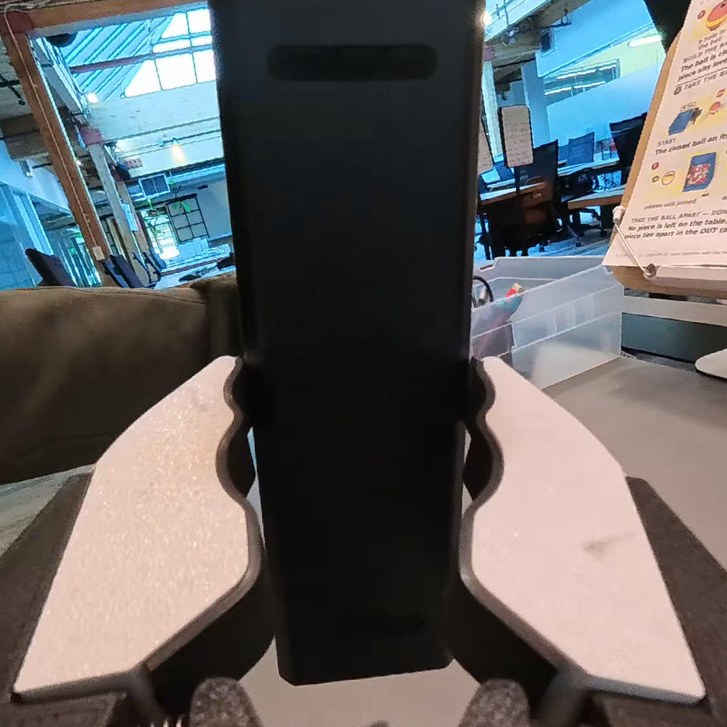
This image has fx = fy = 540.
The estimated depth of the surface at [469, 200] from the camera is 112 mm.
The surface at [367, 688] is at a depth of 242 mm.
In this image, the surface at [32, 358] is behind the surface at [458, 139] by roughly 251 mm.
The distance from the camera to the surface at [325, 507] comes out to 128 mm.
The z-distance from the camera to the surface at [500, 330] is 493 mm.
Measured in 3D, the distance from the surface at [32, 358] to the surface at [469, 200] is 347 mm.
